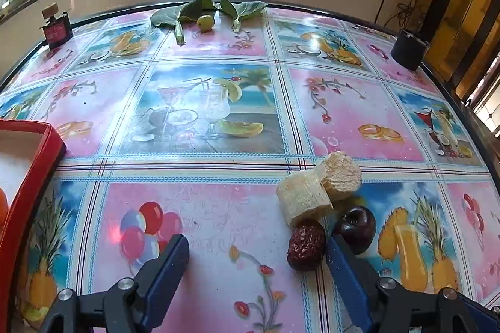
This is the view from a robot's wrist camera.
Query: How wide should I open the fingers to get around the wrinkled red date seen at (306, 249)? Round it.
Result: About 2 cm across.
Query: Order the black pot seen at (409, 50) and the dark plum seen at (355, 228) by distance to the camera: which is closest?
Result: The dark plum is closer to the camera.
